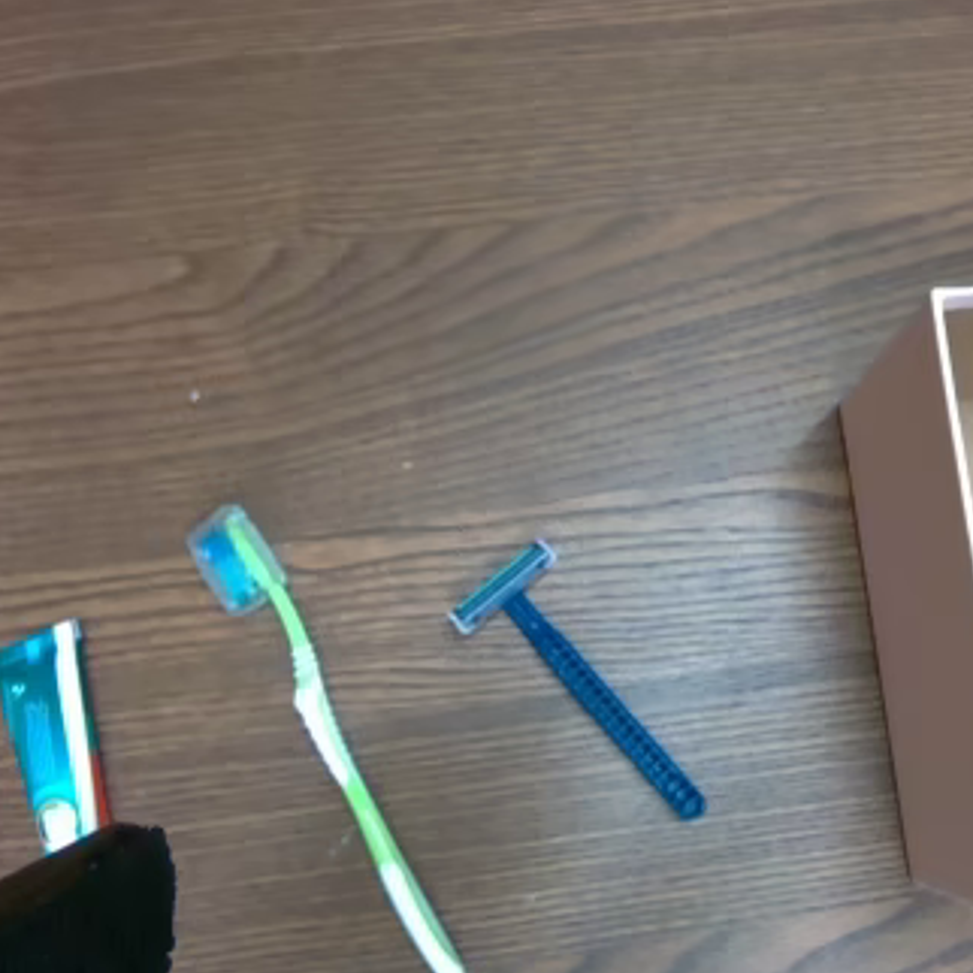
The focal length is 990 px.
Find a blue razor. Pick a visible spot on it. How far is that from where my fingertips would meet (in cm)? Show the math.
Where the fingertips would meet: pixel (625, 881), depth ≈ 9.5 cm
Blue razor: pixel (500, 593), depth ≈ 35.5 cm
Ahead = object depth - fingertip depth = 35.5 - 9.5 = 26.0 cm
Right of the fingertips ≈ -4.8 cm
Down from the fingertips ≈ -1.2 cm
Total distance = √(ahead² + right² + down²) = √(26.0² + (-4.8)² + (-1.2)²) = 26.5 cm
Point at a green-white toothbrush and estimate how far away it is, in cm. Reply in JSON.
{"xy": [246, 575], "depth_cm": 35.5}
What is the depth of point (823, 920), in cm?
35.3
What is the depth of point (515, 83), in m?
0.42
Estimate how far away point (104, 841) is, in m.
0.09
